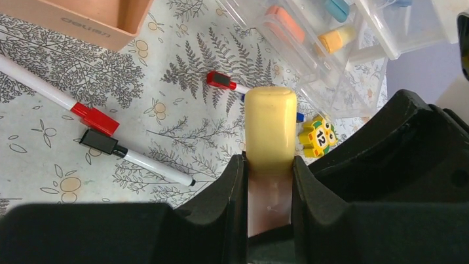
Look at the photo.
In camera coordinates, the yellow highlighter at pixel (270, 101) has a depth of 12.4 centimetres.
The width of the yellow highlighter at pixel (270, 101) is 2.1 centimetres.
